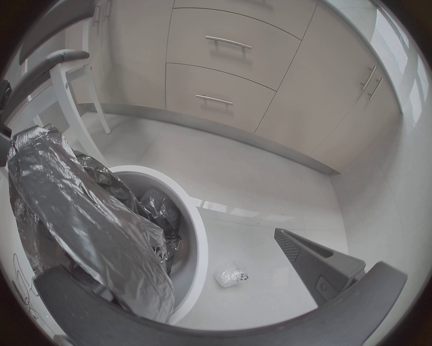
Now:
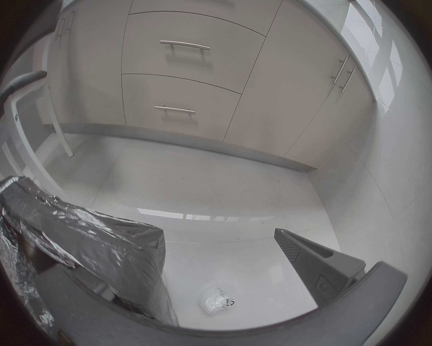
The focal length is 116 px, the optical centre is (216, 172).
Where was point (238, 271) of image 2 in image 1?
[253, 253]
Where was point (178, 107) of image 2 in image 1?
[216, 98]
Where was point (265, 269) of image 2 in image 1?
[277, 257]
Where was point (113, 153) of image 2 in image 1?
[150, 134]
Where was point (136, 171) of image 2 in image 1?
[172, 151]
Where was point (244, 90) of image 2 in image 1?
[279, 88]
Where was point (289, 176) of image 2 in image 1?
[312, 176]
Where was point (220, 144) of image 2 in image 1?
[250, 136]
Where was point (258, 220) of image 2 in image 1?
[278, 211]
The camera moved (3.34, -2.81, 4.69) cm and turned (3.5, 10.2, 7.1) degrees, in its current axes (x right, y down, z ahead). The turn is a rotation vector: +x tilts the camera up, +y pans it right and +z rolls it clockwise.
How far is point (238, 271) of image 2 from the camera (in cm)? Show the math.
Match in image 1: (253, 253)
Lens distortion: too large to triangulate
Depth by eye ≈ 30.0 cm
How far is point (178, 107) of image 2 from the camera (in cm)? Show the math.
Match in image 1: (216, 98)
Lens distortion: too large to triangulate
Depth by eye ≈ 39.2 cm
